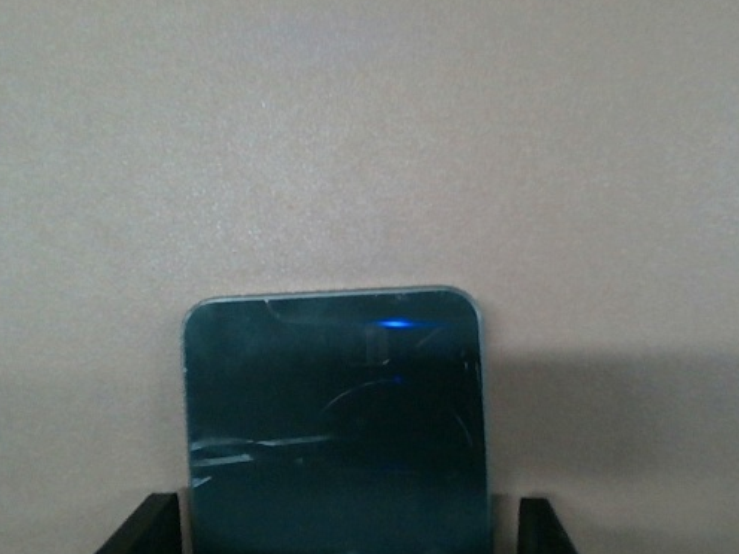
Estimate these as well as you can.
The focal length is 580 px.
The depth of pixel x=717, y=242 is 0.146 metres.
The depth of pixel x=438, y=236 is 0.151 metres.
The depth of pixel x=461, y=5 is 0.153 metres.
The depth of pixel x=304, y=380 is 0.139 metres.
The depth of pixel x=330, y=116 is 0.155 metres.
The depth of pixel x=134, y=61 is 0.159 metres.
